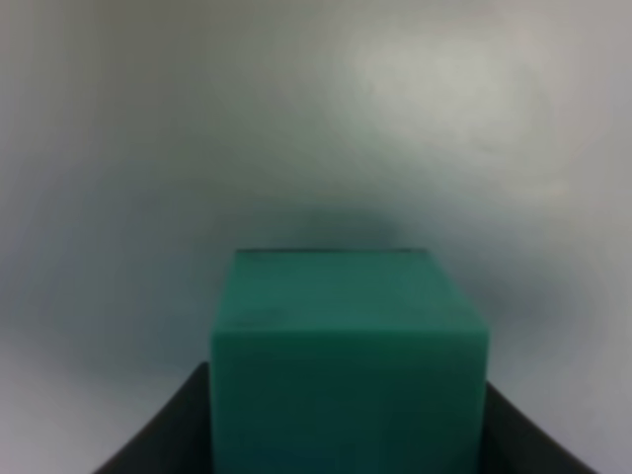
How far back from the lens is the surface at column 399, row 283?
Around 11.1 cm

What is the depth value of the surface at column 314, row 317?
Around 9.3 cm

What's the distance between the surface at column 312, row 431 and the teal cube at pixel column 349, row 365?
Around 1.2 cm

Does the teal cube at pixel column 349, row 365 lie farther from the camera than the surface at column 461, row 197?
No

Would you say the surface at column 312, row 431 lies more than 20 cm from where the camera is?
No

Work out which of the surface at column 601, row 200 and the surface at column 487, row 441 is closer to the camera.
The surface at column 487, row 441

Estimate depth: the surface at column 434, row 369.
Around 9.1 cm

